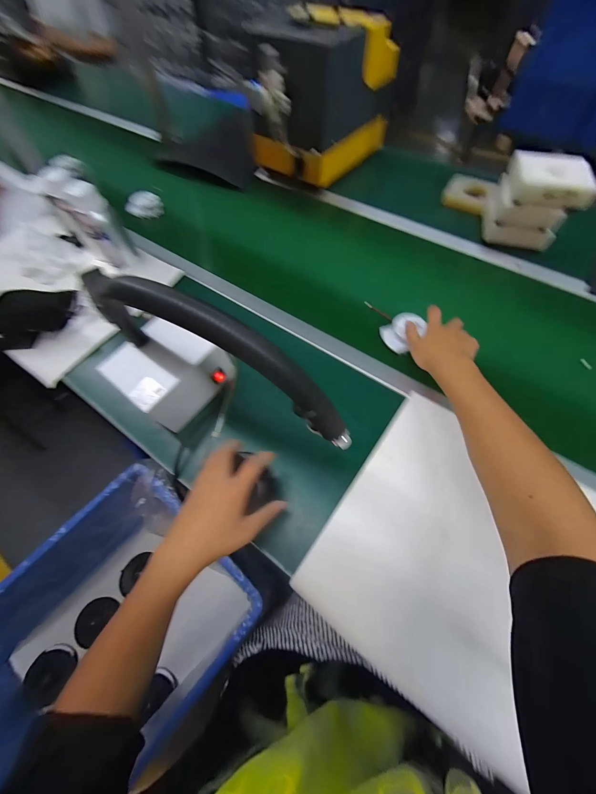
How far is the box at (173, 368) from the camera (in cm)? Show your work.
Opposite edges: (125, 342), (199, 413)
Actual size ≈ 17.8 cm
Size in the image = √((199 - 125)² + (413 - 342)²) = 103 px
Focal length ≈ 290 px
Distance from the camera = focal length · actual size / size in the image = 290 · 17.8 / 103 = 50.1 cm
